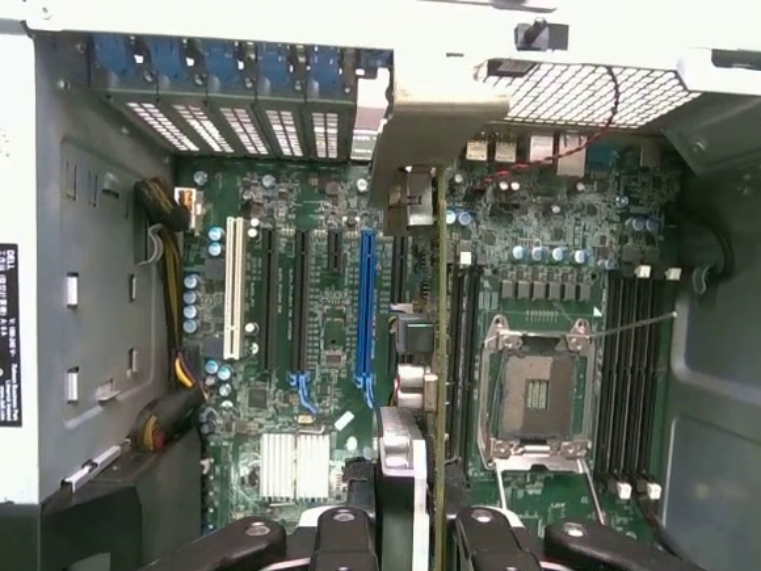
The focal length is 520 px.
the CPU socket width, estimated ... 0.078 metres.
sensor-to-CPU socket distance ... 0.339 metres.
